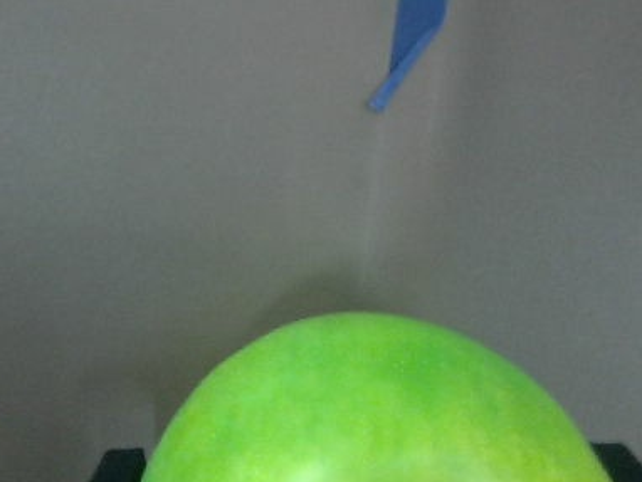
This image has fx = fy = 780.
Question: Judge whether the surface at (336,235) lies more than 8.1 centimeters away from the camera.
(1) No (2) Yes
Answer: 2

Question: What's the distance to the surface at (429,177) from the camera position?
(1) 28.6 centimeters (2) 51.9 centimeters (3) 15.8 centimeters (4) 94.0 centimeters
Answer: 3

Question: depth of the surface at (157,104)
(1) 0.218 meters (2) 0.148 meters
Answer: 2

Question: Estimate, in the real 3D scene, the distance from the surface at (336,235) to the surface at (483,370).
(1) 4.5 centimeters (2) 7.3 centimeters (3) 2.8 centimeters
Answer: 1

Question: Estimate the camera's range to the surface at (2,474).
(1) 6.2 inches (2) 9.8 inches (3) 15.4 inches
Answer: 1

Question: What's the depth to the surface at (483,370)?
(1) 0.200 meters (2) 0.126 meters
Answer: 2

